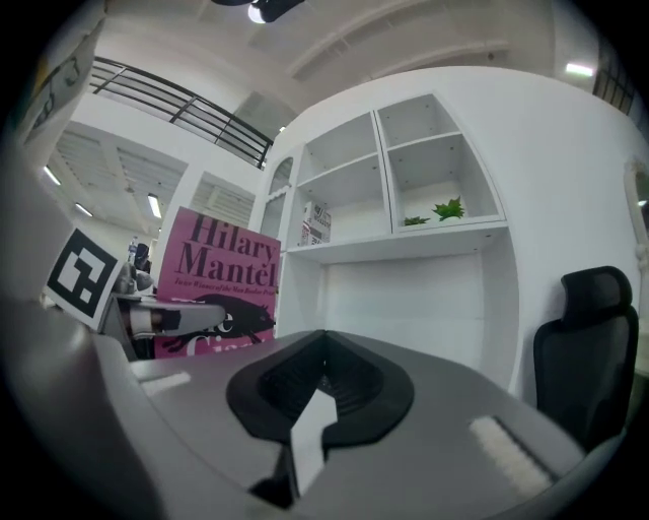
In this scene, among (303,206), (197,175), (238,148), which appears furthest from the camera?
(238,148)

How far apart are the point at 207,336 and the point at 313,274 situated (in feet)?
1.907

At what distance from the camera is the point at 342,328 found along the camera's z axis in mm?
671

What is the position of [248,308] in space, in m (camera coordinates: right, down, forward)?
(-0.110, 0.074, 0.197)

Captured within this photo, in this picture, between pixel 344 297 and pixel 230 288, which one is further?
pixel 344 297

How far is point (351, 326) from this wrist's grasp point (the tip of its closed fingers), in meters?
0.614

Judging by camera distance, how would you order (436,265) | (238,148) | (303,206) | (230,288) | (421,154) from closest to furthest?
1. (230,288)
2. (421,154)
3. (436,265)
4. (303,206)
5. (238,148)

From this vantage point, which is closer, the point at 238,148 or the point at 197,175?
the point at 197,175

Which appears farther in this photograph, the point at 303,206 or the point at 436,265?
the point at 303,206

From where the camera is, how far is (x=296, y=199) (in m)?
0.667

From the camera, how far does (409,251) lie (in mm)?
471

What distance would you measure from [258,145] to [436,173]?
9.544 feet

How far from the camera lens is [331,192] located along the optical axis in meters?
0.699

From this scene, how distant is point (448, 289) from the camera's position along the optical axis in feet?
1.505

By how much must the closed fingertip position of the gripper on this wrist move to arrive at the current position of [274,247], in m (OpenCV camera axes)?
(-0.080, -0.067, 0.141)

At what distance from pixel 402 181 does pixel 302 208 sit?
0.453m

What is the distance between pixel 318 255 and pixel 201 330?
0.503 metres

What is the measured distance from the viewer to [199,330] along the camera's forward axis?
130 millimetres

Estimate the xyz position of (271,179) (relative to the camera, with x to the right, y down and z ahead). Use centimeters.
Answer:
(-33.8, -46.6, 84.7)

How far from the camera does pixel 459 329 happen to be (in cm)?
40.2

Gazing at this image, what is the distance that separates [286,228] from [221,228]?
44.4 centimetres

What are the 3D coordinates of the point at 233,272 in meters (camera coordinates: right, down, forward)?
(-0.127, 0.023, 0.190)

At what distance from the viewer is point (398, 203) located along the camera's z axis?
1.411 feet

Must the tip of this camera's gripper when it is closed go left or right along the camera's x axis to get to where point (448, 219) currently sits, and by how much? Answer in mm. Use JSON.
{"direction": "right", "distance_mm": 358}

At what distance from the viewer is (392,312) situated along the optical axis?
1.843 ft

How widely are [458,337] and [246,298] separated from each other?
0.645 m

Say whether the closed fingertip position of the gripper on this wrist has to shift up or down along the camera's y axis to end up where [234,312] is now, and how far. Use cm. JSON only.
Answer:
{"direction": "down", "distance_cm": 2.2}
